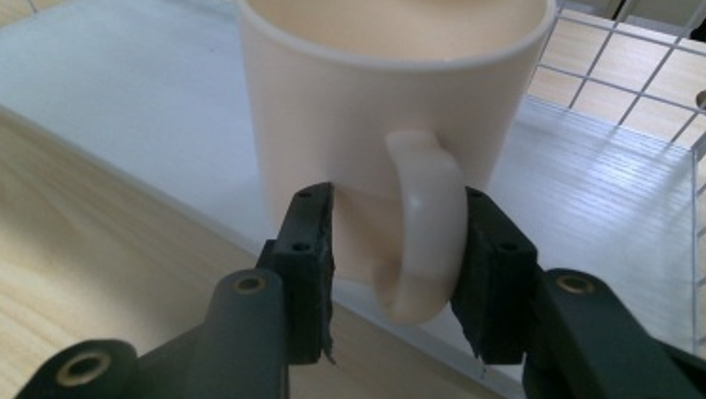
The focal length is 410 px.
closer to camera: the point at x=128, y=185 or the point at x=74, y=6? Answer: the point at x=128, y=185
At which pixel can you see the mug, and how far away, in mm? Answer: x=395, y=86, 77 millimeters
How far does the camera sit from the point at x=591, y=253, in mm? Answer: 164 millimeters
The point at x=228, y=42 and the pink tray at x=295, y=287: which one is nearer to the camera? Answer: not visible
